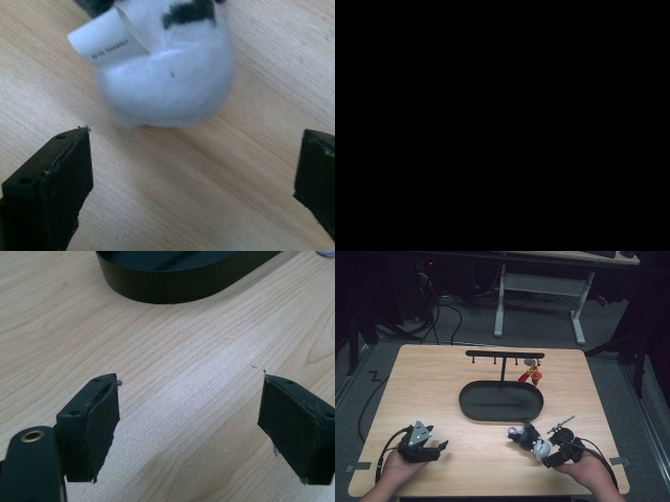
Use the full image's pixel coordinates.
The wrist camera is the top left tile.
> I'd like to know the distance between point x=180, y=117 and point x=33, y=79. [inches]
3.3 inches
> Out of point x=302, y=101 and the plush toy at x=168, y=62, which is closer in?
the plush toy at x=168, y=62
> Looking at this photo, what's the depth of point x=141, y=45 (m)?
0.083 meters
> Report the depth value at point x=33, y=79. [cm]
14.2 centimeters
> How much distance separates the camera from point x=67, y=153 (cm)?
8.1 centimeters
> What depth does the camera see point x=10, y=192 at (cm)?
6.4 centimeters
